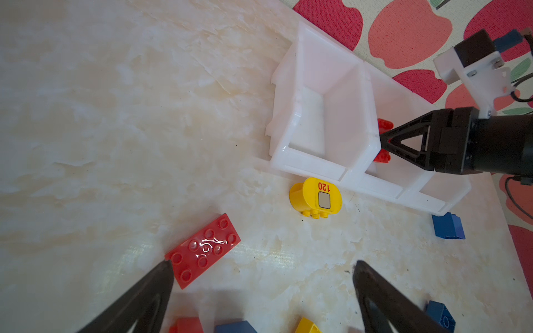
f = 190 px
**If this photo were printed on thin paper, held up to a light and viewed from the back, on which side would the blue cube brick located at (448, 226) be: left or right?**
left

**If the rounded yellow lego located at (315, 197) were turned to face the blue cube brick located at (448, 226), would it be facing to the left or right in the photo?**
right

